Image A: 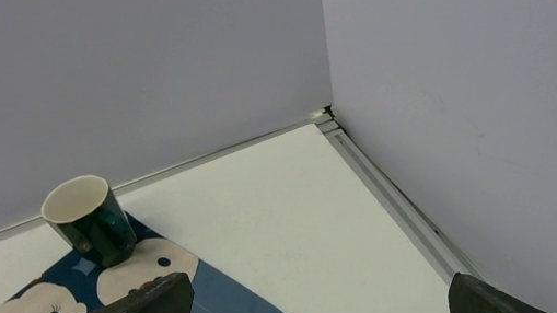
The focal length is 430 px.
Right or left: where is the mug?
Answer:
left
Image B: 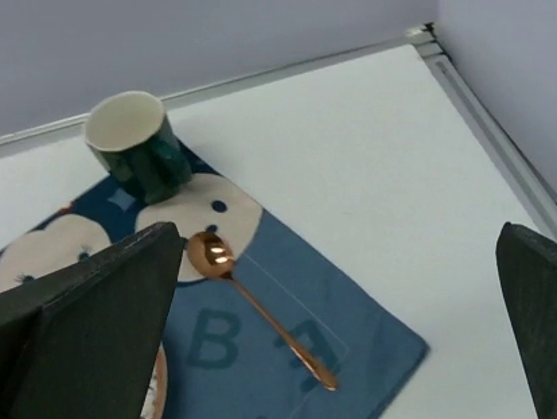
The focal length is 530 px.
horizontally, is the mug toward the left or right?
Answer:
left
